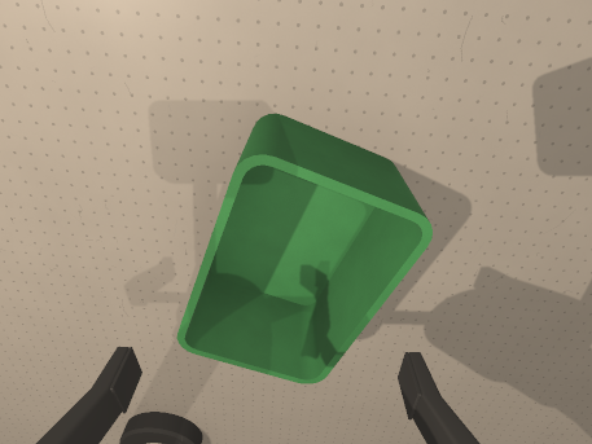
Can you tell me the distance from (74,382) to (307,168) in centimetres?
36.8

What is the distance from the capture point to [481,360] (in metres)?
0.32

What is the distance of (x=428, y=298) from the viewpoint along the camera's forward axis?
0.28 meters

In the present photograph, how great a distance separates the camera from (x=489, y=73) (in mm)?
185

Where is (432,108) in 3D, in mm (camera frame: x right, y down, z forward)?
(79, -67, 195)

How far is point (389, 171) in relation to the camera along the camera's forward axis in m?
0.19

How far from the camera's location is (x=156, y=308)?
0.948 feet

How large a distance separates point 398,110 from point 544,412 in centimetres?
36.5

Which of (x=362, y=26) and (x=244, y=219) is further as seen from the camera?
(x=244, y=219)

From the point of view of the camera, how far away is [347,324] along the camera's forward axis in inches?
8.14

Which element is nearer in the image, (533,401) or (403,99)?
(403,99)

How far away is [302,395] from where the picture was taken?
0.35 metres

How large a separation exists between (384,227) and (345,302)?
2.22 inches

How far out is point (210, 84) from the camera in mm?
190

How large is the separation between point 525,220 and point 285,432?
337 mm

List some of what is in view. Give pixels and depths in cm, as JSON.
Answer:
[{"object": "bin", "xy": [301, 253], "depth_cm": 25.0}]

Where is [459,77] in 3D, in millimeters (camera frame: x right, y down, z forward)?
(91, -81, 186)

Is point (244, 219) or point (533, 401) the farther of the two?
point (533, 401)
